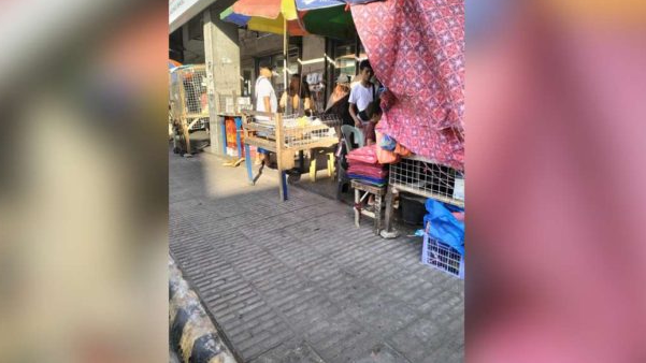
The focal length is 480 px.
Distance of the plastic bag located at (445, 224) relative to the blue plastic crate located at (442, 257)?
Answer:
1.0 feet
